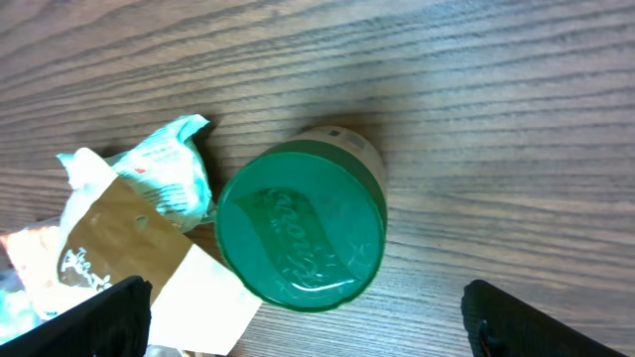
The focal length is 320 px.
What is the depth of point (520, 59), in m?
0.164
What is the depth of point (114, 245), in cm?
16.6
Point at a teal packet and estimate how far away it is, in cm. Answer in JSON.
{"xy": [160, 168], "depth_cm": 18.2}
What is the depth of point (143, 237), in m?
0.166
